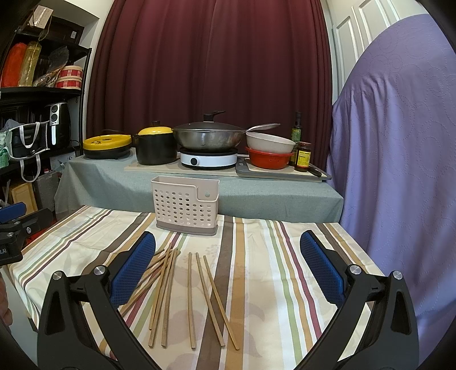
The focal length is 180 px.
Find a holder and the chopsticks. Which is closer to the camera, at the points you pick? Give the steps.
Holder: at (185, 206), depth ≈ 46.0 cm
Chopsticks: at (189, 290), depth ≈ 28.8 cm
Comparison: 28.8 < 46.0
Closer: chopsticks
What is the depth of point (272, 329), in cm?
20.8
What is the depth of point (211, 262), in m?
0.377
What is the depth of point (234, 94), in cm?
99.0
